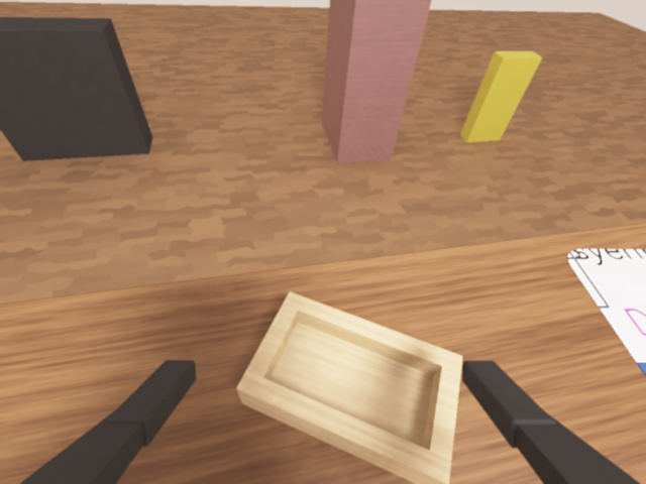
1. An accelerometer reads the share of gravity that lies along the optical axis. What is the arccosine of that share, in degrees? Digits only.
42
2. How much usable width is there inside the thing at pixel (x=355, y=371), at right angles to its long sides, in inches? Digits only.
1.2
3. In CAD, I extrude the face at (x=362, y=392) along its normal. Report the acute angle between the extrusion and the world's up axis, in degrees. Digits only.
0
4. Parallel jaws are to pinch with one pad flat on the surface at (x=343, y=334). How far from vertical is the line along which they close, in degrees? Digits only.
89
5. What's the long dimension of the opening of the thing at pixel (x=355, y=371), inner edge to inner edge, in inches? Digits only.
2.5
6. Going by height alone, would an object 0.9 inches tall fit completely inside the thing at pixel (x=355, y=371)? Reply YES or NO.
NO
